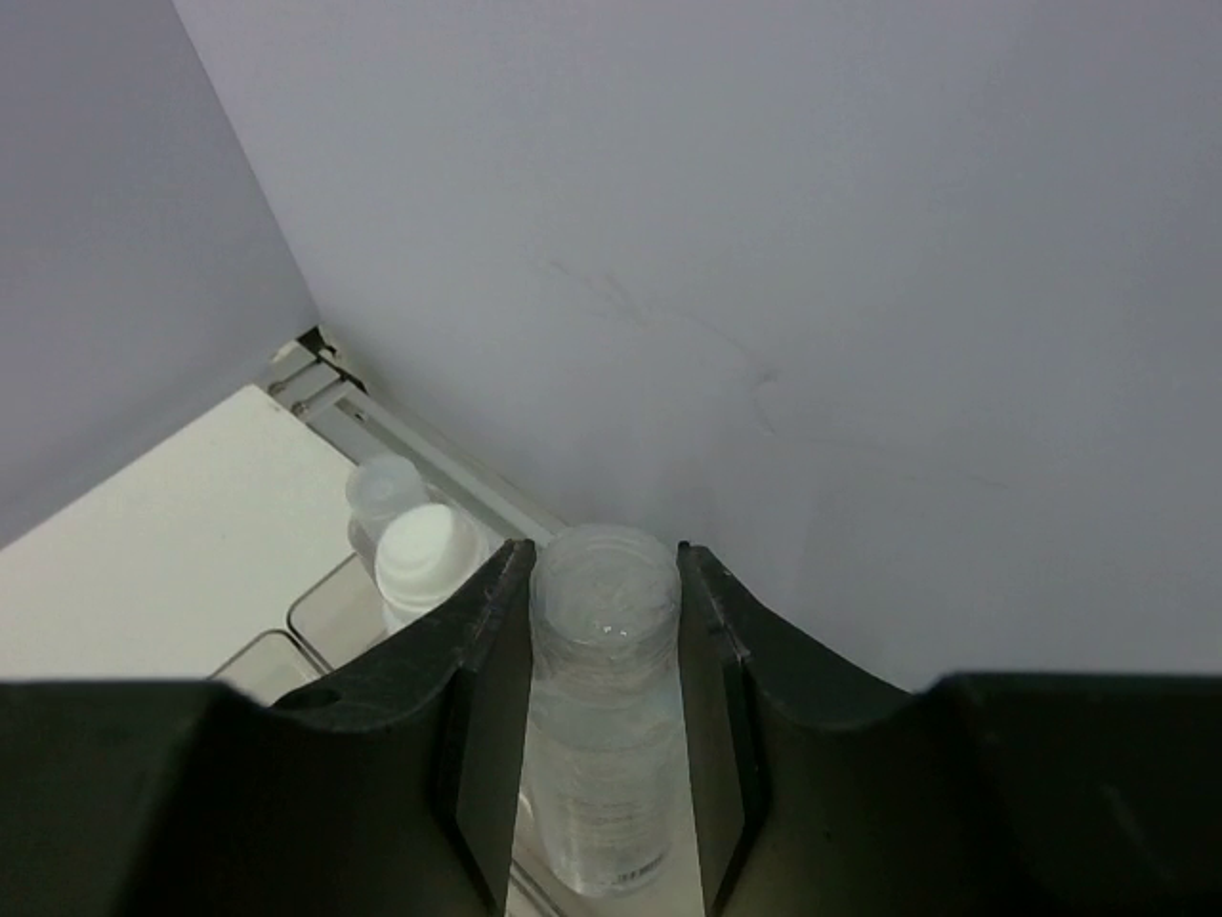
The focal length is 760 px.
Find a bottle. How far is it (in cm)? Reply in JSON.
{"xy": [434, 545], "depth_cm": 20.5}
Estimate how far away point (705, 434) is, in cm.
30.0
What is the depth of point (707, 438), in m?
0.301
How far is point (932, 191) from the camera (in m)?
0.175
